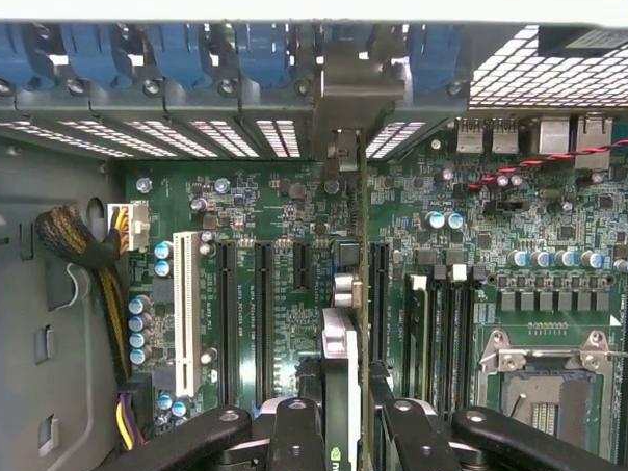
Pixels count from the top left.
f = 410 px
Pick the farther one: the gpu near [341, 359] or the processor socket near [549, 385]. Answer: The processor socket, it's more distant.
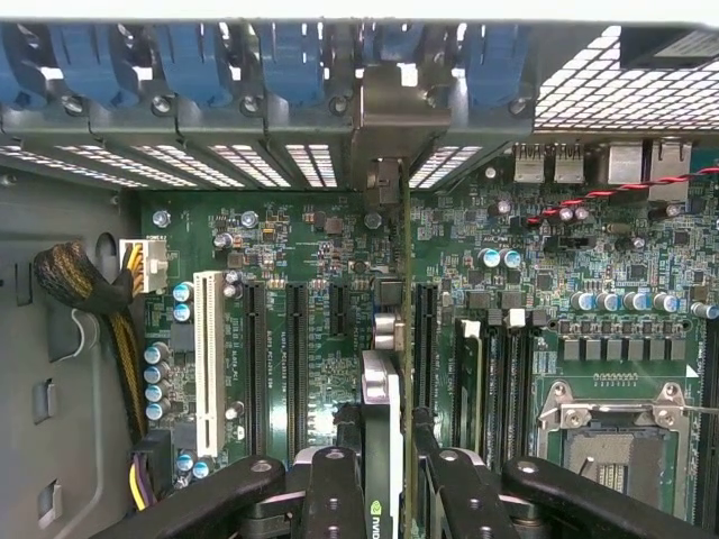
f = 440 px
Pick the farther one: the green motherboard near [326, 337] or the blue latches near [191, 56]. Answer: The green motherboard, it's more distant.
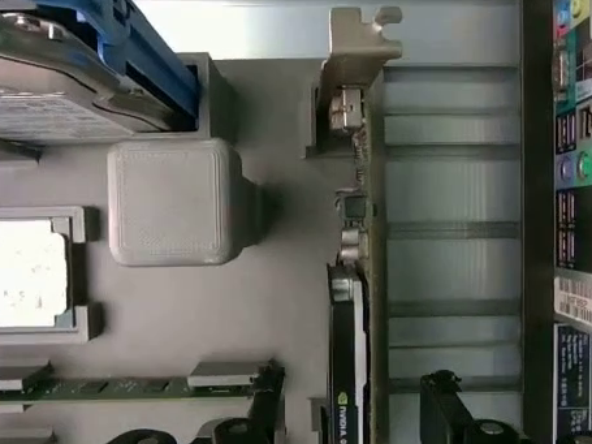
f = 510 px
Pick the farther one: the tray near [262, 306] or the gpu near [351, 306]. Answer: The tray, it's more distant.
